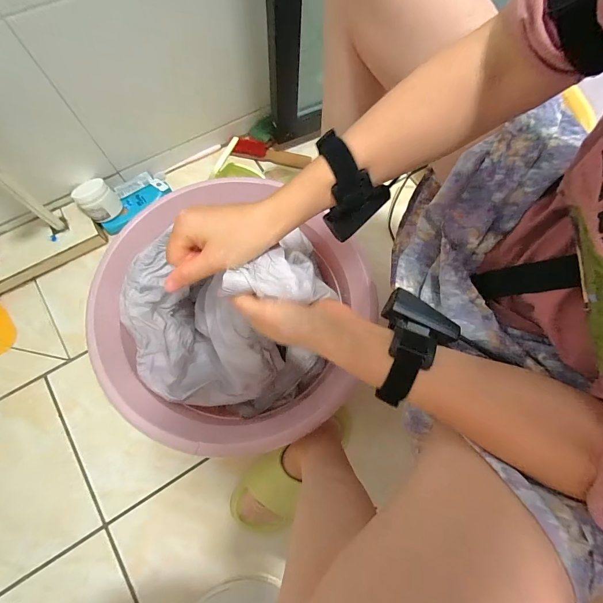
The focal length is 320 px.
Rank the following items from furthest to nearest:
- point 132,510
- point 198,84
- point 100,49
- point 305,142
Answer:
point 305,142 > point 198,84 > point 132,510 > point 100,49

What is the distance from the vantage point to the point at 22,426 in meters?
0.631

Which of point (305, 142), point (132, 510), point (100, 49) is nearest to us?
point (100, 49)

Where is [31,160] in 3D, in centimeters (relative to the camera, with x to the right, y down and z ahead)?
(-52.6, -27.5, 63.0)

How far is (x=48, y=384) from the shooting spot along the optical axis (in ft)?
2.133

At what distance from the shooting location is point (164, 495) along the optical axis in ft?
1.950

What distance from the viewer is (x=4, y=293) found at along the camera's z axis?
2.252 ft

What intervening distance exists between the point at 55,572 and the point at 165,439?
38.5 cm

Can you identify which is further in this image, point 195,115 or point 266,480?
point 195,115

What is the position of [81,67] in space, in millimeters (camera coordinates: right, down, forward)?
(-368, -391, 540)

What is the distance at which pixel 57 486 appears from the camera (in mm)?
607

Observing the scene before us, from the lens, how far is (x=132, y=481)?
1.969ft

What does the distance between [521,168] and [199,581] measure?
762mm

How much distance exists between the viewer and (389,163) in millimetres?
277

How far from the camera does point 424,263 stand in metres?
0.395

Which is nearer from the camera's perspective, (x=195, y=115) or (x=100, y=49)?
(x=100, y=49)

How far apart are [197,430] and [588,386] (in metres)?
0.453

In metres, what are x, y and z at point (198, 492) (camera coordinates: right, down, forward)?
(-0.191, 0.353, 0.597)

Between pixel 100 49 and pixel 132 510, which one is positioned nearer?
pixel 100 49

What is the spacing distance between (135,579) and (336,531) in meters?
0.478

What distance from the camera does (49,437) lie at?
2.057 feet

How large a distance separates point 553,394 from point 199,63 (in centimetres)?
75.9

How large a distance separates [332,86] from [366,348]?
368 mm
